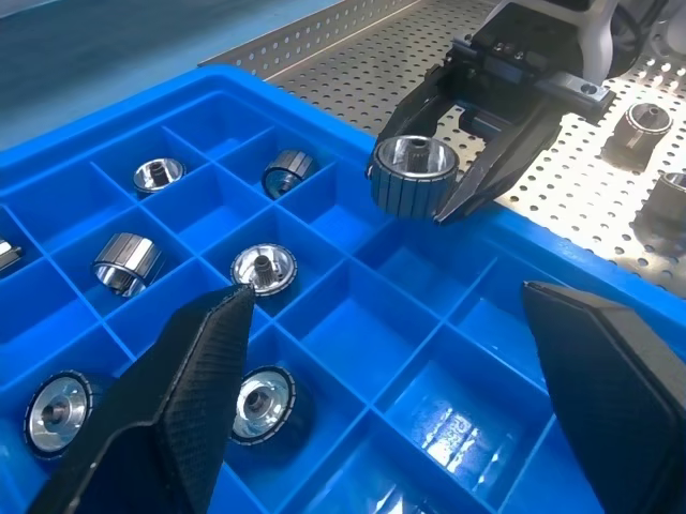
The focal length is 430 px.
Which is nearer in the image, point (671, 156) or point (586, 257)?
point (586, 257)

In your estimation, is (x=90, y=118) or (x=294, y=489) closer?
(x=294, y=489)

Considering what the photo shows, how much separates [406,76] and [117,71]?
29.3cm

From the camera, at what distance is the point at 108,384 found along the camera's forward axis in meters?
0.181

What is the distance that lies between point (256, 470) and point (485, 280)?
14.0 cm

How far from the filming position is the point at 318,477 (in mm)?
164

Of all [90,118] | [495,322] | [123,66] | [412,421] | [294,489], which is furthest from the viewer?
[123,66]

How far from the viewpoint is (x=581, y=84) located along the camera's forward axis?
0.179 metres

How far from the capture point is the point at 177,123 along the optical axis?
0.287m

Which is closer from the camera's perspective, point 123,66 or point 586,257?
point 586,257

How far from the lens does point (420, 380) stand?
0.658 ft

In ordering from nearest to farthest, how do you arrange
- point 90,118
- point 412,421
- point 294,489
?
point 294,489 → point 412,421 → point 90,118

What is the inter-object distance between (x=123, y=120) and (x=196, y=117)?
4.9cm

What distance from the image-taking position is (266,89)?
28.8cm

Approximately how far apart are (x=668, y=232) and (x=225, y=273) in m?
0.297

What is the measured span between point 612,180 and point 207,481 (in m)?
0.360

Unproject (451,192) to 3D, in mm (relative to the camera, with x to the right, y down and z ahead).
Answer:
(47, -29, 177)

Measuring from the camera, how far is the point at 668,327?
171 millimetres

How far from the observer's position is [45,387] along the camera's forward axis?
0.576ft

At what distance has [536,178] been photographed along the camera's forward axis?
1.062ft

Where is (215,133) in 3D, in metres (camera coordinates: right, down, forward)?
(-0.091, -0.093, 0.307)

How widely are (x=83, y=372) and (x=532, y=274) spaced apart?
20.9 centimetres

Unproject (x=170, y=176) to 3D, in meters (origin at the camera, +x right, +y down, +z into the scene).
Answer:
(-0.110, -0.055, 0.271)
